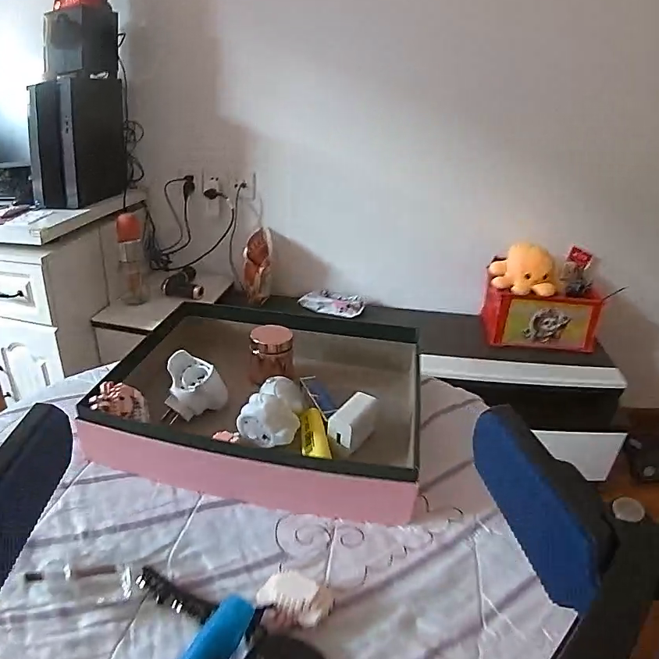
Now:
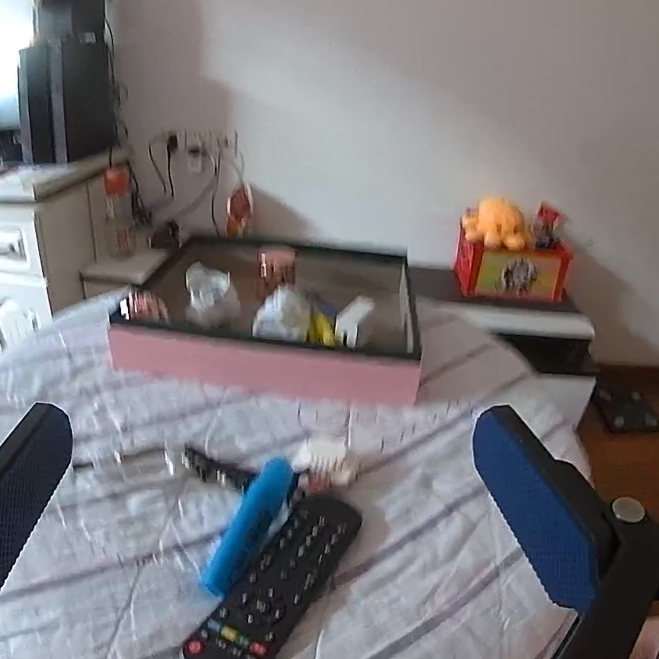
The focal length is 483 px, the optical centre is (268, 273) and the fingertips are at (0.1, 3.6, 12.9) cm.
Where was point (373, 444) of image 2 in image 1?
[355, 573]
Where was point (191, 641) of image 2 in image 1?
out of view
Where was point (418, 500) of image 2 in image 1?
[396, 643]
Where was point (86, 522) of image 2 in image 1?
[33, 638]
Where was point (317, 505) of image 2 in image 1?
[276, 649]
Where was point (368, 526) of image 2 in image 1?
out of view
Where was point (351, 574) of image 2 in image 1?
out of view
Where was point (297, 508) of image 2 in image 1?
[255, 650]
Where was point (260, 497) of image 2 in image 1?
[212, 639]
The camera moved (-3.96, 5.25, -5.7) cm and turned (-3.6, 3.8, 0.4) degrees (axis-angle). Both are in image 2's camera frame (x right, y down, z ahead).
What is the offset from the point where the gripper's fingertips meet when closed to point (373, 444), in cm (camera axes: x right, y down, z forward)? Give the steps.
Match in image 1: (355, 573)
Lens distortion: too large to triangulate
Depth by eye ≈ 35.2 cm
Right of the camera ≈ 8.1 cm
Down from the camera ≈ 13.3 cm
Offset = (right, down, depth) - fingertips = (8.1, 13.3, 35.2) - (0.1, 3.6, 12.9) = (8.0, 9.7, 22.3) cm
Would closing now pinch that exact spot? no
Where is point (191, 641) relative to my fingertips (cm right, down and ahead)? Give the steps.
Match in image 1: out of view, so can't triangulate
Depth by eye ≈ 19.3 cm
Right of the camera ≈ -4.0 cm
Down from the camera ≈ 19.0 cm
Offset = (right, down, depth) - fingertips = (-4.0, 19.0, 19.3) - (0.1, 3.6, 12.9) = (-4.1, 15.4, 6.4) cm
Would closing now pinch that exact spot? no
